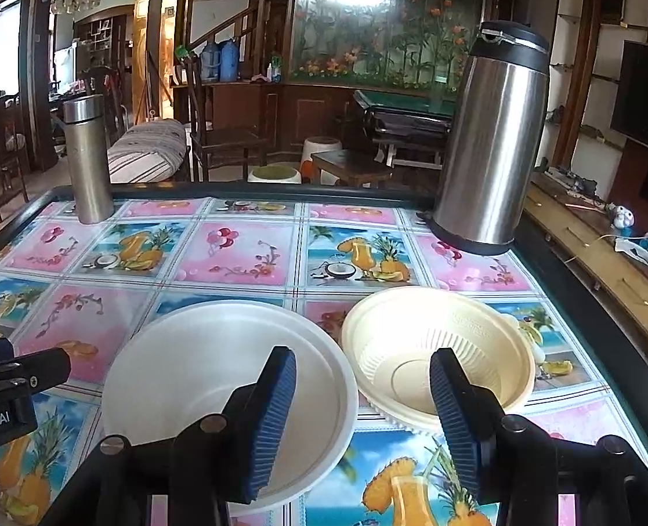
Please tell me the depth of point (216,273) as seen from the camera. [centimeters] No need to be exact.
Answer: About 37 cm.
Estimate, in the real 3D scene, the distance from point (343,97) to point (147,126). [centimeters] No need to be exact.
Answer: Close to 177 cm.
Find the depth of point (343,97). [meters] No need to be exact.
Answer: Depth: 2.84 m.
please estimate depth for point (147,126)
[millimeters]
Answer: I'd say 1651 mm.
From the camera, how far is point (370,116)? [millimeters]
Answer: About 1671 mm.
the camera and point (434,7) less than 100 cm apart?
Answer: no
